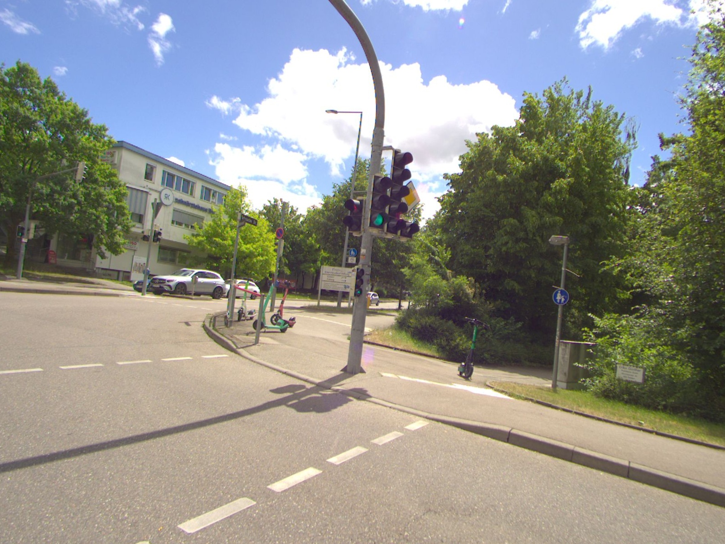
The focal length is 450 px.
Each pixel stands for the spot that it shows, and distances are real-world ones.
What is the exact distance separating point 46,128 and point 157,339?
31.7 m

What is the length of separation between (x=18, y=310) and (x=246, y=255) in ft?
101

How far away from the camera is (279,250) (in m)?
43.0

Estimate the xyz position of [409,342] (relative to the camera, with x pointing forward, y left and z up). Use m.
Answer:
(15.66, -1.66, -2.39)

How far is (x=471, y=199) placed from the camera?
22.3 metres

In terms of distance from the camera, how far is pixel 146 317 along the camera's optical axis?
39.4 feet

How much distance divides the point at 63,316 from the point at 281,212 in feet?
159

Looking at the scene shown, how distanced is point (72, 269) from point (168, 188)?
415 inches

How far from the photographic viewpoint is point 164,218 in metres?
40.5

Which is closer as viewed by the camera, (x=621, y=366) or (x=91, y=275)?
(x=621, y=366)

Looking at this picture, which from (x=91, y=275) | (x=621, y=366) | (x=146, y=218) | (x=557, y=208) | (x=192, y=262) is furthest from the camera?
(x=192, y=262)

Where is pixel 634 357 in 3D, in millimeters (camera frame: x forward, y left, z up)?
(11662, -7281, -2207)

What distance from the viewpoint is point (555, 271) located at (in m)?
20.3

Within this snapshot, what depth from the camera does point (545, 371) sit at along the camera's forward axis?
1805 centimetres

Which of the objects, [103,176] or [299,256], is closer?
[103,176]

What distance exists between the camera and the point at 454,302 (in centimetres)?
1793

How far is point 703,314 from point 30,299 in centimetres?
1755

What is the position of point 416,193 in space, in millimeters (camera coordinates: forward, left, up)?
(8129, -984, 1365)

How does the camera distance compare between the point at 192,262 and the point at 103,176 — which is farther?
the point at 192,262

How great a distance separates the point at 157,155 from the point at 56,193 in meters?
14.5

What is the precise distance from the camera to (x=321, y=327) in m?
15.0

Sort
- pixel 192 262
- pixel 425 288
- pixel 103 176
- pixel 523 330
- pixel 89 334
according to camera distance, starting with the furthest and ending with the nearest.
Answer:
pixel 192 262
pixel 103 176
pixel 523 330
pixel 425 288
pixel 89 334

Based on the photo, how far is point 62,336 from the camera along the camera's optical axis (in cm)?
798
